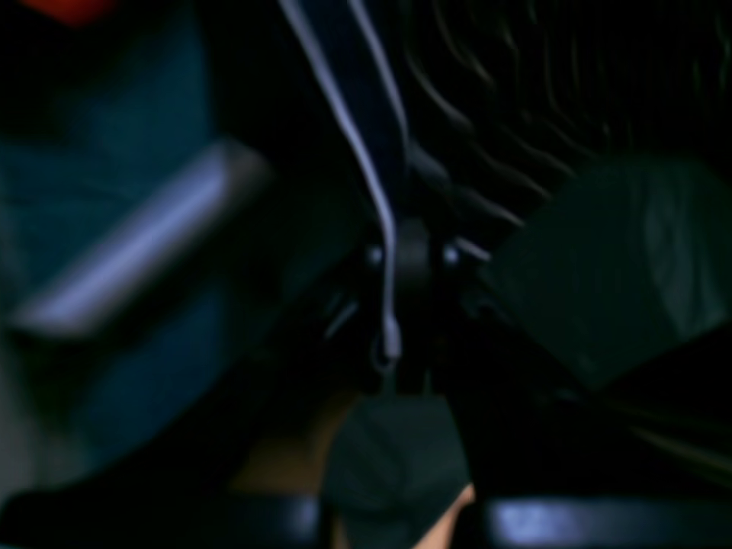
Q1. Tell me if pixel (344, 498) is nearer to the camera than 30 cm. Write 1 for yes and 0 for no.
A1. 1

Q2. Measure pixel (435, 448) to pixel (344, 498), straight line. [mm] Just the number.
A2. 58

